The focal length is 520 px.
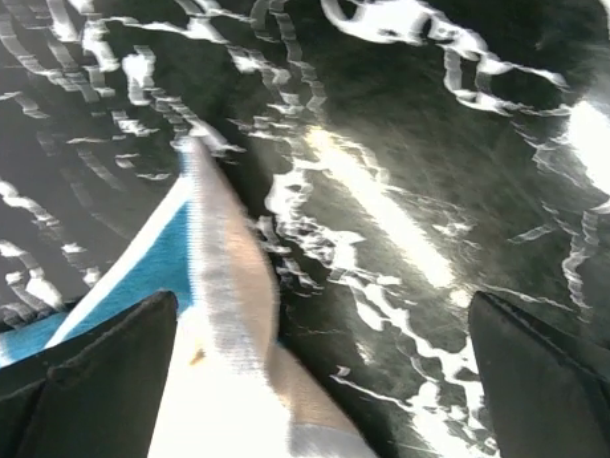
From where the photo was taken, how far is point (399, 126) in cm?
19.0

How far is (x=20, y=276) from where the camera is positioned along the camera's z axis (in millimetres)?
302

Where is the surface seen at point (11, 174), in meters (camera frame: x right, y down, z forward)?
(-0.146, -0.027, 0.263)

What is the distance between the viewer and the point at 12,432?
0.239ft

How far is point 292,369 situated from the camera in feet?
0.842

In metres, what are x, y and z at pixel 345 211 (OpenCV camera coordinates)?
(0.017, -0.007, 0.214)

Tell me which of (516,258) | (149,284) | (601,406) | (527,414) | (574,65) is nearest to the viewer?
(601,406)

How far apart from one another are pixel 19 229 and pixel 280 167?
0.159 meters

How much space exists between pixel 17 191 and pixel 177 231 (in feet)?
0.308

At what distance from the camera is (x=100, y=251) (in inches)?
10.67

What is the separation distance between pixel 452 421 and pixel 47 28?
10.05 inches

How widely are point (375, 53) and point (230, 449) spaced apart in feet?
0.837

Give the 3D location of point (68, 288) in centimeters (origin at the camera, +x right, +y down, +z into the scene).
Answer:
(-13.2, 3.3, 29.4)

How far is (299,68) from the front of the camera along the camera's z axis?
0.191 m

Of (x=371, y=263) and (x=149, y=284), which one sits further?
(x=149, y=284)

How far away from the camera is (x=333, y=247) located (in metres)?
0.225

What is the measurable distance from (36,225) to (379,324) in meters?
0.185

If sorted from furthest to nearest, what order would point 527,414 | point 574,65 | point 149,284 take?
1. point 149,284
2. point 574,65
3. point 527,414

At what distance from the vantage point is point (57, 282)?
11.57 inches

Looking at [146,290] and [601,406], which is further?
[146,290]

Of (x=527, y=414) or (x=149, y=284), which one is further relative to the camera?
(x=149, y=284)

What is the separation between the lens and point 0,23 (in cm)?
22.2

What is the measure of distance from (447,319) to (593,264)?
0.063m
